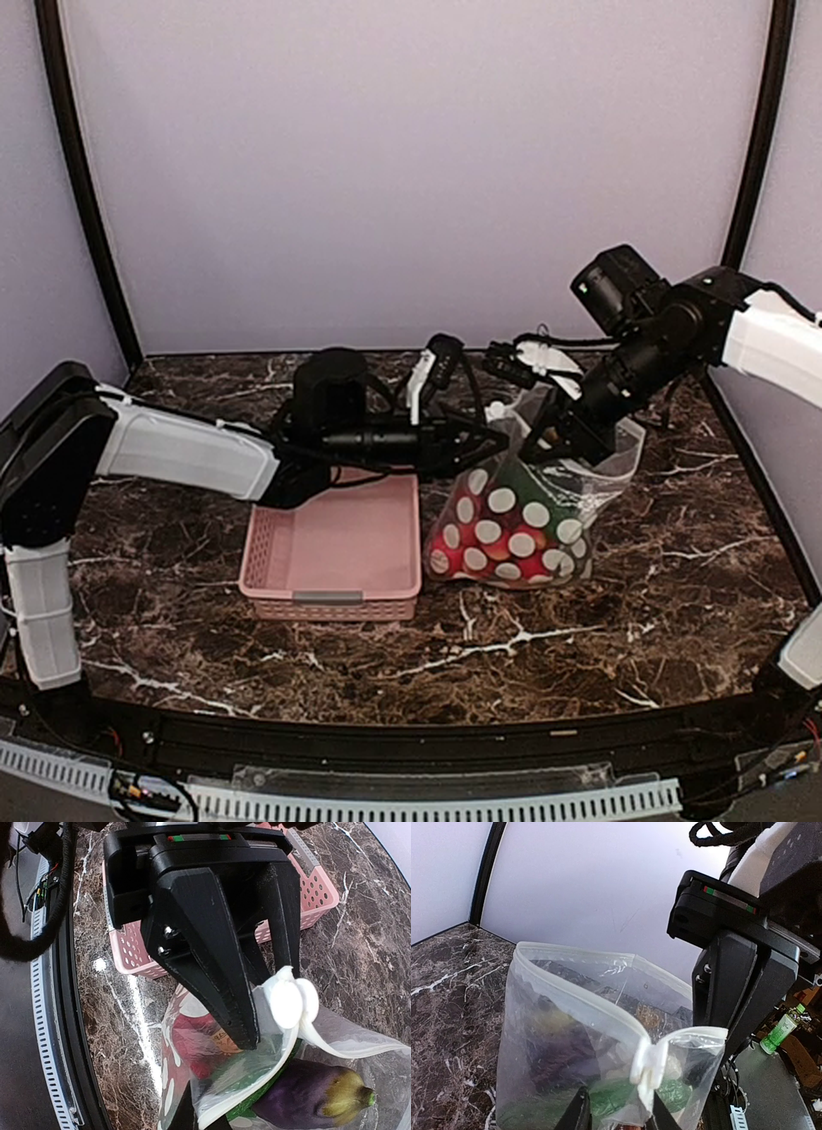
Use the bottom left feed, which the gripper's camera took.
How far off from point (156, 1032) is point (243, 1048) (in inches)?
9.23

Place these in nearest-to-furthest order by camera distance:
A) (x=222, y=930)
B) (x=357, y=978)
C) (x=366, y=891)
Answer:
(x=222, y=930), (x=357, y=978), (x=366, y=891)

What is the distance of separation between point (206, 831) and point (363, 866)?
0.436m

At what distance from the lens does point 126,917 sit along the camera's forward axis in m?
0.104

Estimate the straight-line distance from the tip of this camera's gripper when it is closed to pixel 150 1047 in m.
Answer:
0.233

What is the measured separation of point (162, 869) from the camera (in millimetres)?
70

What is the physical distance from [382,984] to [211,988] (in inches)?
13.43

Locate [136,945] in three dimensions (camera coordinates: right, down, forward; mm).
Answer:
(-90, -44, 303)

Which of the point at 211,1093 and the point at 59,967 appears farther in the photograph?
the point at 59,967

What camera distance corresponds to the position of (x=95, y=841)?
1.386ft

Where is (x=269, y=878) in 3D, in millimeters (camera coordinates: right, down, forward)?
(31, -44, 88)

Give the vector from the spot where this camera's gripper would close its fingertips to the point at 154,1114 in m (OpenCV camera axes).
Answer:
(-0.069, 0.160, 0.193)

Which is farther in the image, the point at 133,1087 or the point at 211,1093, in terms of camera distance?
the point at 133,1087

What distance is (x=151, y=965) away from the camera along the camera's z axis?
0.246 m

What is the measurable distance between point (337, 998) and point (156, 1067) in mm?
289

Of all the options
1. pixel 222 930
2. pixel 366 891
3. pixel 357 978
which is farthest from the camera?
pixel 366 891

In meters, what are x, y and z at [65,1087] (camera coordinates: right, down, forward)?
(-0.239, 0.200, 0.309)

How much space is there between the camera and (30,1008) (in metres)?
0.349

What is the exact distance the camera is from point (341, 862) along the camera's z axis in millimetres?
328

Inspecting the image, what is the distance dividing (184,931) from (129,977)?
0.276 m

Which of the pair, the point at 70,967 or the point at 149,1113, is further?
the point at 70,967

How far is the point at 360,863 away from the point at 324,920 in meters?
0.187

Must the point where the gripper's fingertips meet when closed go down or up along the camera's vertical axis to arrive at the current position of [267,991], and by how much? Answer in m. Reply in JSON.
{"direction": "up", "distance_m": 0.046}

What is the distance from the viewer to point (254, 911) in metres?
0.108

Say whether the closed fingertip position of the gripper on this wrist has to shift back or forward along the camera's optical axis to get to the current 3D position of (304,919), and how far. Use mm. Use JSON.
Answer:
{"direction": "forward", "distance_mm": 161}

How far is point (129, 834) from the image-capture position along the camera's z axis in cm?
7.0

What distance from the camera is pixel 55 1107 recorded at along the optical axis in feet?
0.996
